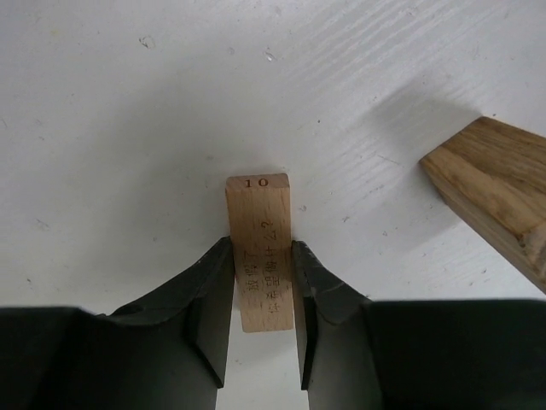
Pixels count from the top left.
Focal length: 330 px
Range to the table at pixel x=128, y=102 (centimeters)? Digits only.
12.0

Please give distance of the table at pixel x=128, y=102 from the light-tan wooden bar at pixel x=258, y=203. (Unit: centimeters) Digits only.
5.9

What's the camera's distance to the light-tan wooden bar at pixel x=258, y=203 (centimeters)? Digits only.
12.7

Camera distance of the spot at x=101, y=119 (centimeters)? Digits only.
12.2

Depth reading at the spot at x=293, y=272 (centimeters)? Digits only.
12.6

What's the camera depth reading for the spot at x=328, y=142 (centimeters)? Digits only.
13.1

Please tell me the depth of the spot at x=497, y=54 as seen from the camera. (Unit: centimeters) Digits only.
11.8

